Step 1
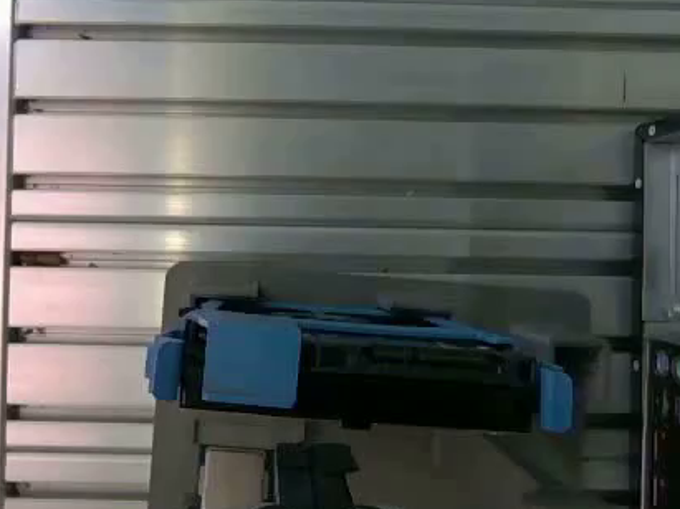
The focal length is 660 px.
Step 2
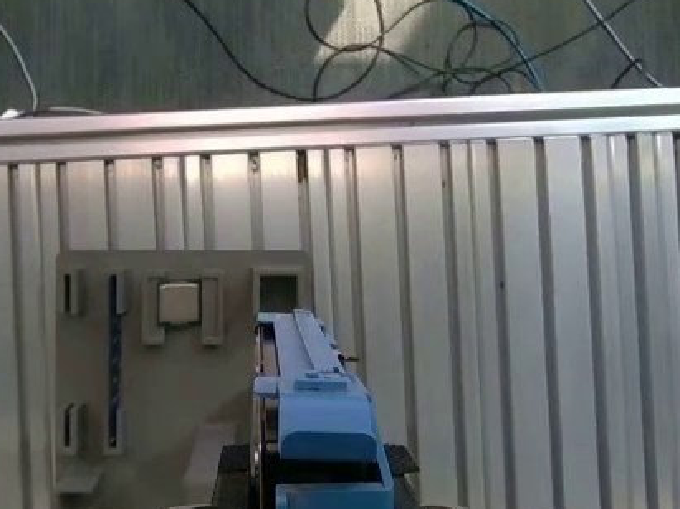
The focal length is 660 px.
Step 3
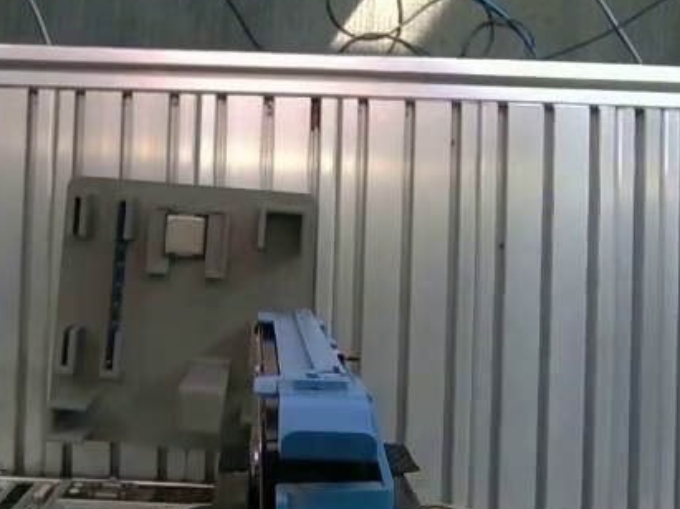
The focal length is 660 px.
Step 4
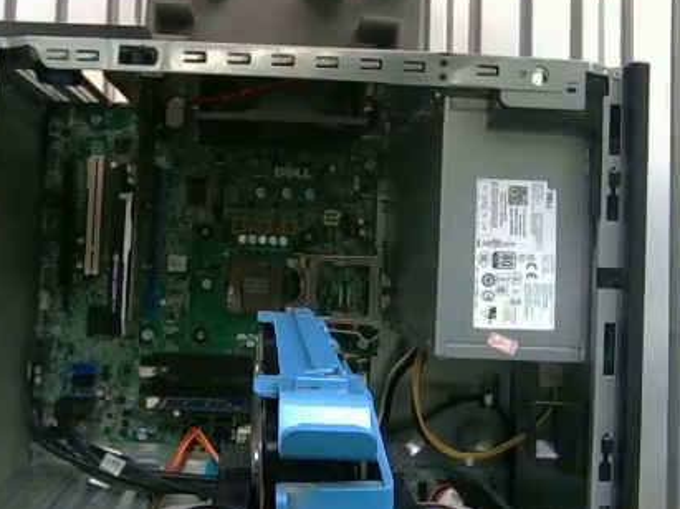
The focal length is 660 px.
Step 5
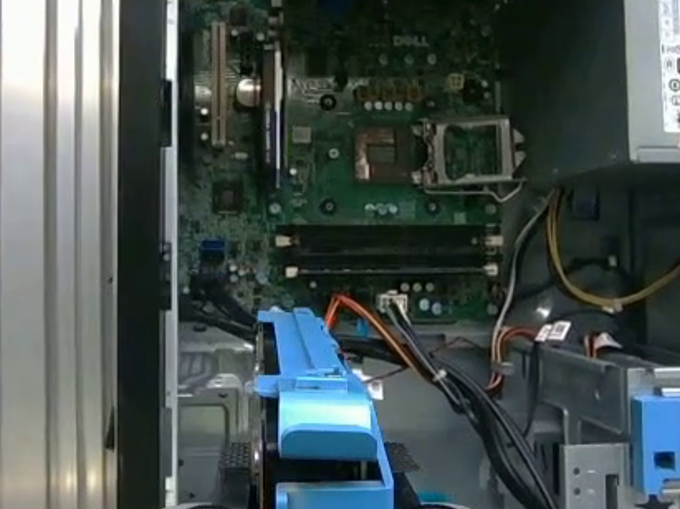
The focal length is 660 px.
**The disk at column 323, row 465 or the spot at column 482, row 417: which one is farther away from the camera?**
the spot at column 482, row 417

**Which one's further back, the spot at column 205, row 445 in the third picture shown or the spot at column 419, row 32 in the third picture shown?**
the spot at column 419, row 32 in the third picture shown

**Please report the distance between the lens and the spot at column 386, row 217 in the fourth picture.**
19.2 inches

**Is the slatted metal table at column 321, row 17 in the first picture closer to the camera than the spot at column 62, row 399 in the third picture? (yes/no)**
yes

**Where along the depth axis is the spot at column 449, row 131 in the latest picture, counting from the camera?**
18.9 inches

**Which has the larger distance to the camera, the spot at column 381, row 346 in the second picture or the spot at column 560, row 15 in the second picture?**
the spot at column 560, row 15 in the second picture

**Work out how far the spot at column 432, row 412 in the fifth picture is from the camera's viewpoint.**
18.7 inches

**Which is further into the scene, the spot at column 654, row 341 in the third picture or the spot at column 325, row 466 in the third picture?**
the spot at column 654, row 341 in the third picture

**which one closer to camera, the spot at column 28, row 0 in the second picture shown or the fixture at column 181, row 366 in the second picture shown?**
the fixture at column 181, row 366 in the second picture shown

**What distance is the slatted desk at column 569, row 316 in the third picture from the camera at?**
23.0 inches

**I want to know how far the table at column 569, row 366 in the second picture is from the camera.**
22.7 inches

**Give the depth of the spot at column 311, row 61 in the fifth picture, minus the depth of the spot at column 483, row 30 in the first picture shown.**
4.3 inches

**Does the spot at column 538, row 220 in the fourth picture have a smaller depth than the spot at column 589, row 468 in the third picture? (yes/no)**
yes

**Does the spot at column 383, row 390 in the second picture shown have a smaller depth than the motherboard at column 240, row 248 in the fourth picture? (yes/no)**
no

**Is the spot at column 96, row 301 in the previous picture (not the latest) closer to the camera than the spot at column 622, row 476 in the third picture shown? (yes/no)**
yes

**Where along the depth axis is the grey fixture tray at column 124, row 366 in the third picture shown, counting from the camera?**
20.8 inches

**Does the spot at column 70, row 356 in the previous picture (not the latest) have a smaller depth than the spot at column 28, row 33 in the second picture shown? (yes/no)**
yes

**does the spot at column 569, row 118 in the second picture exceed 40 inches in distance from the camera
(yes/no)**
no

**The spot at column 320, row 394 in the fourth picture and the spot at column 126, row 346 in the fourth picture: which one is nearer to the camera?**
the spot at column 320, row 394 in the fourth picture

